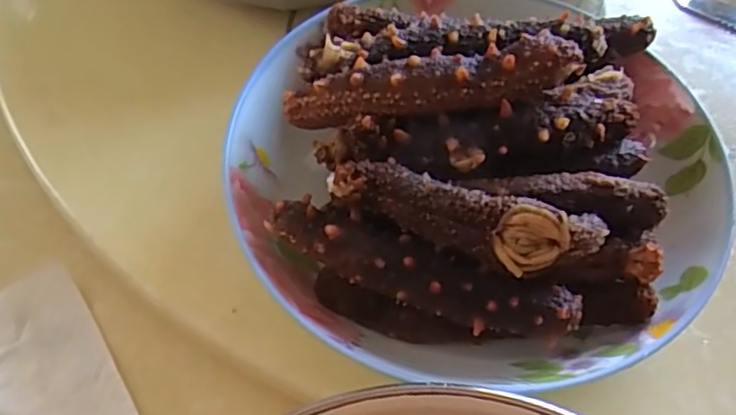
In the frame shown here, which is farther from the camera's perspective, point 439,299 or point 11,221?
point 11,221

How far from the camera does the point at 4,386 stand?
10.56 inches

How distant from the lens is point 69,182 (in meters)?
0.284

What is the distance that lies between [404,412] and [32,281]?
0.651 feet

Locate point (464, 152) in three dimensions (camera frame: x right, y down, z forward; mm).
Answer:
(34, -20, 221)

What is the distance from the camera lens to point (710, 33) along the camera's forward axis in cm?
34.0

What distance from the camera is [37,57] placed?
0.323m

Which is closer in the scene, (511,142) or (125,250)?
(511,142)

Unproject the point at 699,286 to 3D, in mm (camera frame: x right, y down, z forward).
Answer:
(116, 28, 218)

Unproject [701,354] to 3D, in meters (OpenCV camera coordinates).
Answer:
(0.130, 0.057, 0.243)

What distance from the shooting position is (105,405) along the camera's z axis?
26.4 cm

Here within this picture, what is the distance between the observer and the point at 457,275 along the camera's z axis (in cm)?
20.6

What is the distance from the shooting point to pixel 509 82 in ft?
0.733

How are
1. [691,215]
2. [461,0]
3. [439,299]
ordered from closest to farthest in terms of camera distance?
[439,299]
[691,215]
[461,0]

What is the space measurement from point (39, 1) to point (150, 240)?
17.3 centimetres

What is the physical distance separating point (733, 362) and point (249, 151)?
8.18 inches

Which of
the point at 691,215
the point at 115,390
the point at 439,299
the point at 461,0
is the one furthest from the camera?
the point at 461,0

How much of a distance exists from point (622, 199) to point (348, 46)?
11.7 cm

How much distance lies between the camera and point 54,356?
0.277m

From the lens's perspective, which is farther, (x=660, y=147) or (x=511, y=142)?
(x=660, y=147)

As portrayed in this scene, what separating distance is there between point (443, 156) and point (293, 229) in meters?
0.059

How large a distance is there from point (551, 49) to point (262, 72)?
120 millimetres

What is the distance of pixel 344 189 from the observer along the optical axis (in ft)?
0.701
